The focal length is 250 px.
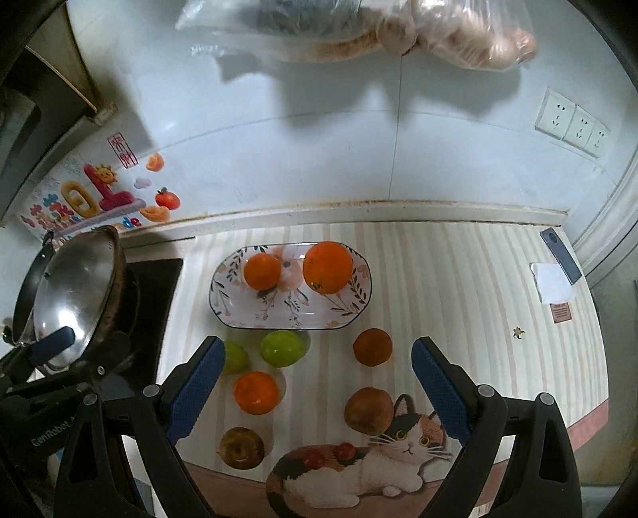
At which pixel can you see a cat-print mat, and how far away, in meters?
(359,469), 0.263 meters

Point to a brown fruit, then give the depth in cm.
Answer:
(368, 410), 26.8 cm

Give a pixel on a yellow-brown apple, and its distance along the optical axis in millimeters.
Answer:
(242, 448), 251 millimeters

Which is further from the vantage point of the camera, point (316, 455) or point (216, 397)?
point (216, 397)

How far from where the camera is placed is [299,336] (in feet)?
1.247

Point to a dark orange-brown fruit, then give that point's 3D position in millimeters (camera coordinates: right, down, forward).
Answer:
(373, 346), at (75, 102, 314)

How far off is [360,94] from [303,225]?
28.2 centimetres

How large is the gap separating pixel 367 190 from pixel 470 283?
25.8cm

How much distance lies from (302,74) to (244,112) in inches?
3.98

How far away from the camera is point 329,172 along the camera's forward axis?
394mm

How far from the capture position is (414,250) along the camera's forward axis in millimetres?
436

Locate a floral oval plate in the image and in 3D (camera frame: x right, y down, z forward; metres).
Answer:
[255, 314], at (-0.103, 0.073, 0.397)

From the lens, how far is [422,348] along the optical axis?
0.097 metres

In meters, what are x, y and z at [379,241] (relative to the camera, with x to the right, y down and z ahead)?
(0.118, -0.055, 0.454)

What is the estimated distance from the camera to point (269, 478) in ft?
0.866

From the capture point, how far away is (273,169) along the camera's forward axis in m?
0.387

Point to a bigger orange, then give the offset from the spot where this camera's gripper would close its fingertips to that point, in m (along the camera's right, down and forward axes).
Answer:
[327,268], offset (0.014, -0.040, 0.220)

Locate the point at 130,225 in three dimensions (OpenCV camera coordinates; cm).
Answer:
(-48.0, -11.6, 49.1)

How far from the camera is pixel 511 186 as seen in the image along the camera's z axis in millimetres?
370

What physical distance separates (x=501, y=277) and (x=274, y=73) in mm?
515

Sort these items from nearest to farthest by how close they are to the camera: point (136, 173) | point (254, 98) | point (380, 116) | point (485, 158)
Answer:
point (254, 98) → point (380, 116) → point (485, 158) → point (136, 173)

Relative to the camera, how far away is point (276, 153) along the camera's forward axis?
35.9cm

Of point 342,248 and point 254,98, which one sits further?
point 342,248
